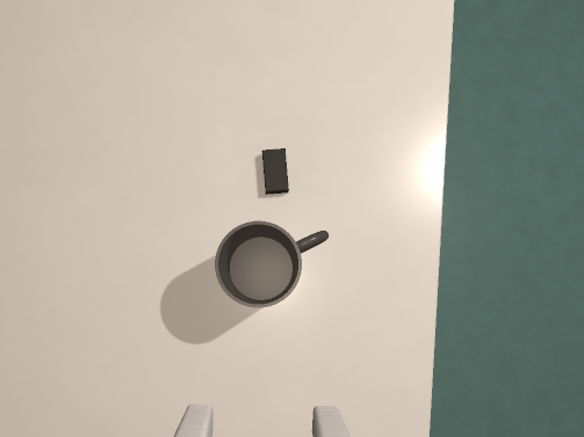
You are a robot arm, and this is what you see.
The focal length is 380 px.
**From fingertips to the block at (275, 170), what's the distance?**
35 cm.

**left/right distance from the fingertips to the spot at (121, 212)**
Left: 16 cm.

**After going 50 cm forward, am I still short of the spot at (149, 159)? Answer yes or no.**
No.

